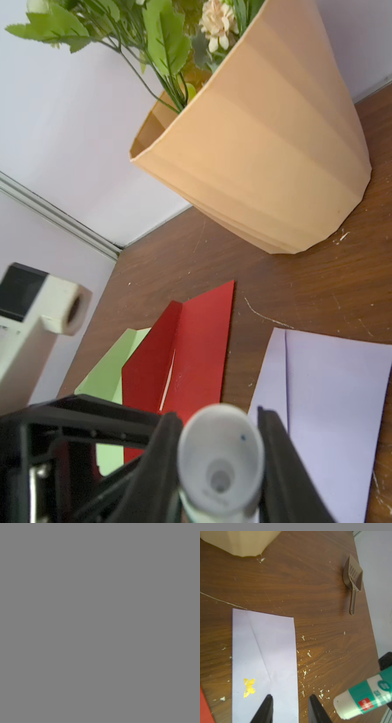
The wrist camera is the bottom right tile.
**Would the tool's pointing direction hit within 50 millimetres of the gold butterfly sticker at (249,687)?**
no

